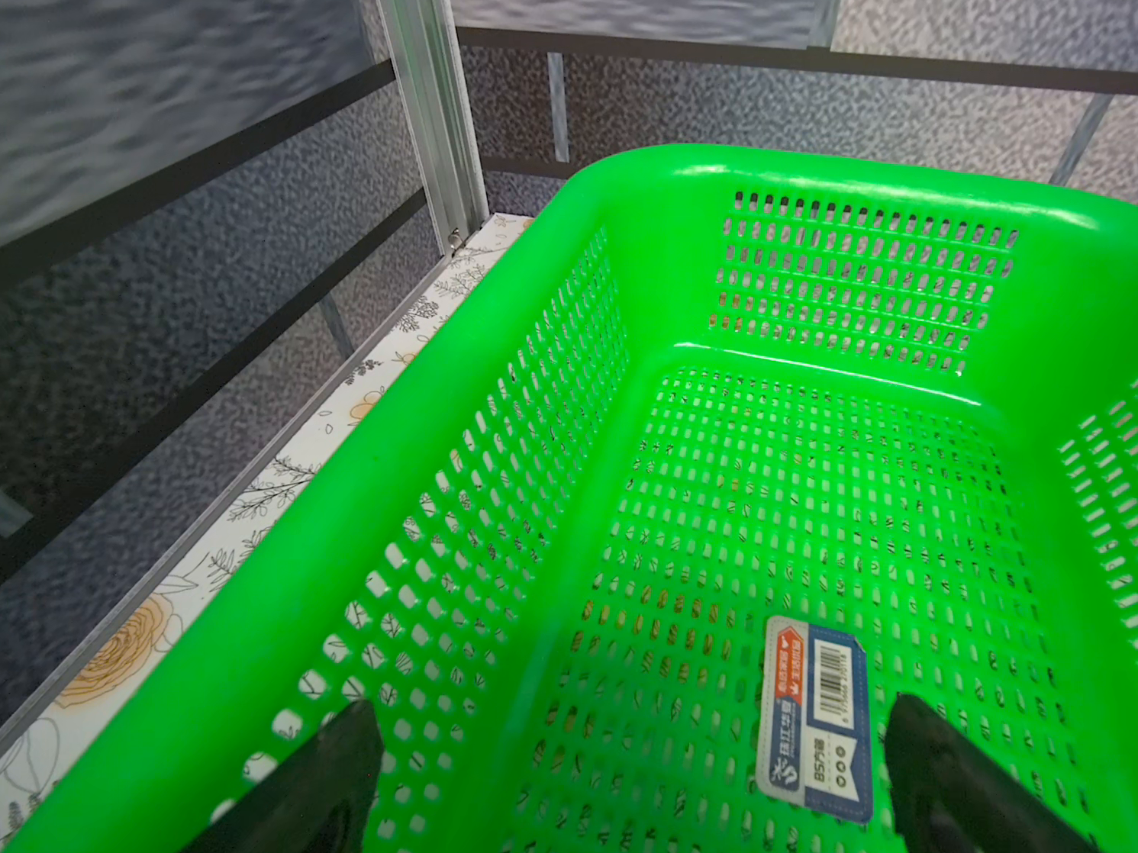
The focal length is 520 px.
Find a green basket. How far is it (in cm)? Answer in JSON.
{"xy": [952, 416], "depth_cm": 25.8}
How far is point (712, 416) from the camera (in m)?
0.260
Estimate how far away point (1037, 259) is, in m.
0.212
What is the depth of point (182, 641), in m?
0.098
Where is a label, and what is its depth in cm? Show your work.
Location: (814, 750)
Edges: (762, 715), (868, 722)
Apparent span = sqrt((868 - 762)**2 + (722 - 715)**2) = 106 px
Physical span ~ 3.4 cm
Distance = focal length * physical span / apparent span = 520 * 3.4 / 106 = 16.7 cm
